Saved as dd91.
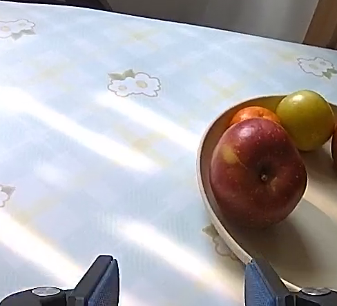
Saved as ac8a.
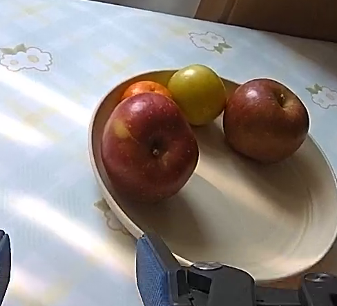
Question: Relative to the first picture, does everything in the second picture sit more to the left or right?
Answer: Left.

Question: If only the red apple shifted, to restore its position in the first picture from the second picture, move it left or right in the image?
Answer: Right.

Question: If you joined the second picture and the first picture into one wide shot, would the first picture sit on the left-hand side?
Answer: Yes.

